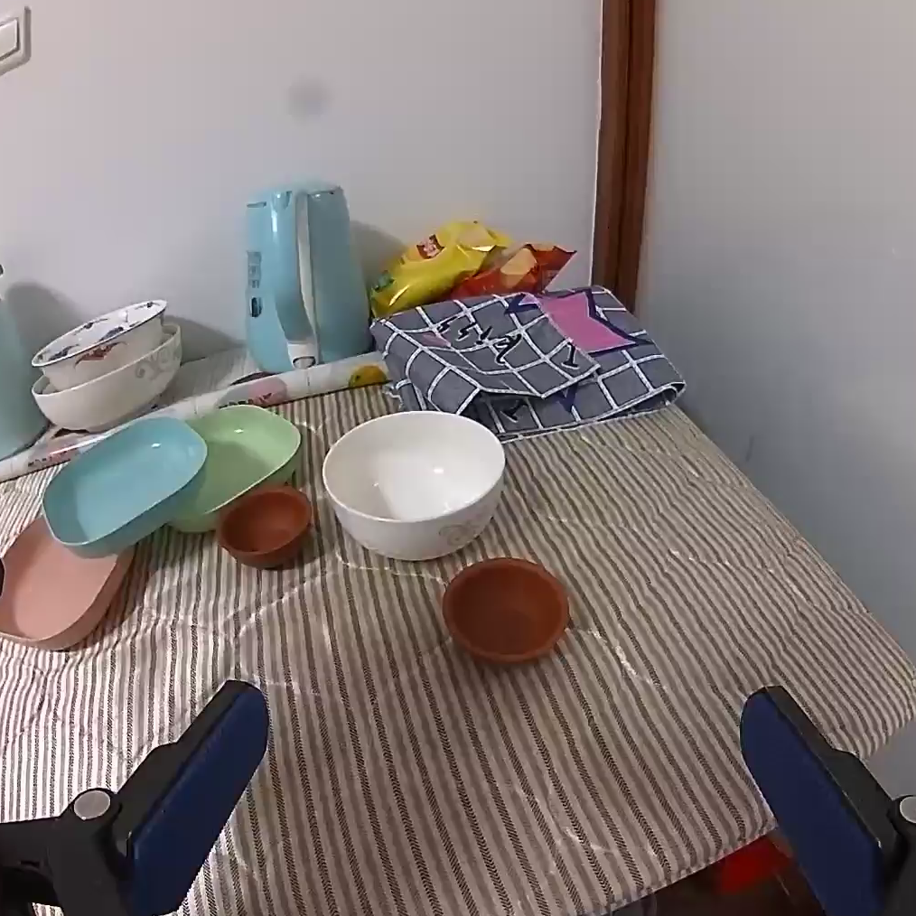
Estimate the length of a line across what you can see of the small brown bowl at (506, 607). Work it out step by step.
Actual span ~ 7.2 cm
Edge pixels: (443, 610), (568, 610)
Span in pixels = 568 - 443 = 125 px
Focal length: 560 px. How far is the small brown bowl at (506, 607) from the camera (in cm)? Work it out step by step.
Distance from the camera = focal length * actual span / span in pixels = 560 * 7.2 / 125 = 32.3 cm
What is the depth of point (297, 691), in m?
0.296
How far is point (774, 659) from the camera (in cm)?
32.0
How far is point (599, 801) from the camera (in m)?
0.258
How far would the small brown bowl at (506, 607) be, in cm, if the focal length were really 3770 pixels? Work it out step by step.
Distance from the camera = focal length * actual span / span in pixels = 3770 * 7.2 / 125 = 217.2 cm
